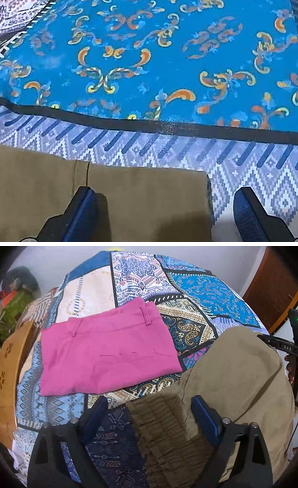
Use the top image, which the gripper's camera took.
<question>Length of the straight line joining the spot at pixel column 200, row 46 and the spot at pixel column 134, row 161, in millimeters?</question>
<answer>84mm</answer>
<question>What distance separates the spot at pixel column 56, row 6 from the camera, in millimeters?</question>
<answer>268mm</answer>
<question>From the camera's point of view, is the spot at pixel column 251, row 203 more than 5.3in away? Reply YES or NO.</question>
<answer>NO</answer>
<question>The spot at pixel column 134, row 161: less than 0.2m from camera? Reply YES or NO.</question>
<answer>YES</answer>
